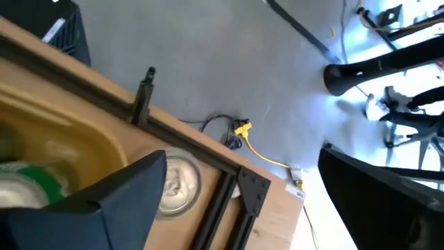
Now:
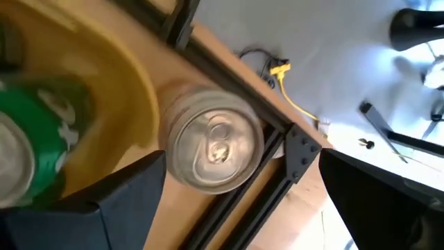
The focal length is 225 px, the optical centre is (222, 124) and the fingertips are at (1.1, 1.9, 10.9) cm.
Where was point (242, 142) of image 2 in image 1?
[188, 179]
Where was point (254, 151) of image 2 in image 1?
[199, 186]
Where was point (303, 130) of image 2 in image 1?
[250, 170]
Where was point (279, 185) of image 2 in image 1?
[243, 222]
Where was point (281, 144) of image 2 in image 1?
[236, 185]
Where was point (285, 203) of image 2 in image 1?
[256, 239]
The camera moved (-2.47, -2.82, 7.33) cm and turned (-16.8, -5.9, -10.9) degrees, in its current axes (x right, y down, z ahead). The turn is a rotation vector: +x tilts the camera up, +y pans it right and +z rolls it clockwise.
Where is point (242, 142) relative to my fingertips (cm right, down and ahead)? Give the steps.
Same point in image 1: (188, 179)
Lens distortion: small
With the camera's turn undone = (188, 179) rotated by (16.8, 5.9, 10.9) degrees = (209, 107)
Disparity in y = 107 - 142 = -35 px
Pixels from centre = 107 - 124 = -17 px
Depth = (focal length * move down - pixels from centre * move ahead) / disparity = (225 * (-2.82) - (-17) * 7.33) / (-35) = (-634.5 - (-124.61)) / (-35) = -509.89 / (-35) = 14.6 cm
Right of the camera = (x - centre x) * depth / focal length = (242 - 222) * 14.6 / 225 = 1.3 cm
Down from the camera = (y - centre y) * depth / focal length = (142 - 124) * 14.6 / 225 = 1.2 cm
From the fingertips = (right, down, depth) - fingertips = (1.3, 1.2, 14.6) - (1.1, 1.9, 10.9) = (0.2, -0.7, 3.7) cm
If I closed now, would that point be between the fingertips? no
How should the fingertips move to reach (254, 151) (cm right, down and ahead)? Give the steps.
Same point in image 1: (199, 186)
Lens distortion: small
With the camera's turn undone = (199, 186) rotated by (16.8, 5.9, 10.9) degrees = (218, 116)
Disparity in x = 218 - 254 = -36 px
Pixels from centre = 218 - 222 = -4 px
Depth = (focal length * move right - pixels from centre * move ahead) / disparity = (225 * (-2.47) - (-4) * 7.33) / (-36) = (-555.75 - (-29.32)) / (-36) = -526.43 / (-36) = 14.6 cm
Right of the camera = (x - centre x) * depth / focal length = (254 - 222) * 14.6 / 225 = 2.1 cm
Down from the camera = (y - centre y) * depth / focal length = (151 - 124) * 14.6 / 225 = 1.8 cm
From the fingertips = (right, down, depth) - fingertips = (2.1, 1.8, 14.6) - (1.1, 1.9, 10.9) = (1.0, -0.1, 3.7) cm
If I closed now, would that point be between the fingertips? no
